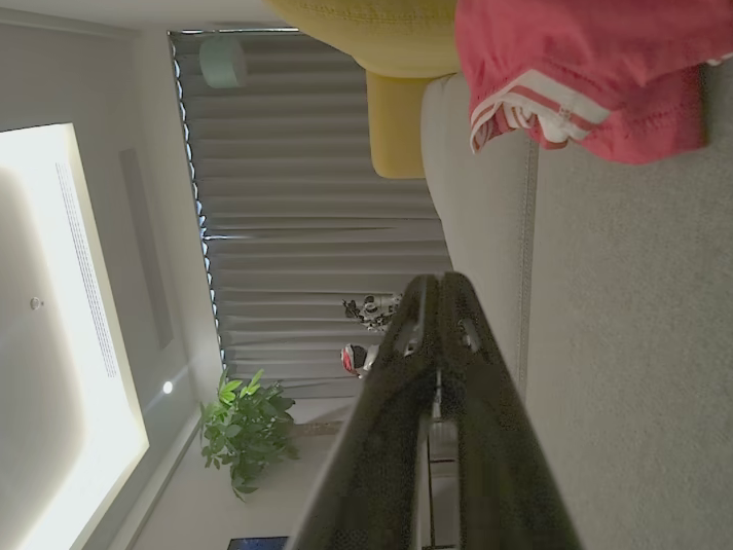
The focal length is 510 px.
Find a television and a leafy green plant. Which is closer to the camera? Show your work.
Television: at (253, 546), depth ≈ 291.9 cm
Leafy green plant: at (244, 417), depth ≈ 360.8 cm
Compare the depths: 291.9 < 360.8
Closer: television
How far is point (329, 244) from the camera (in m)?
4.059
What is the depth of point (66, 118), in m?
2.860
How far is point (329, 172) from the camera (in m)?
3.901
